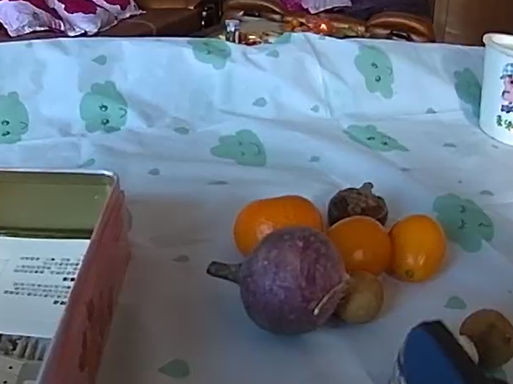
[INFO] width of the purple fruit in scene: 5 cm.
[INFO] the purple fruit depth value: 20 cm.
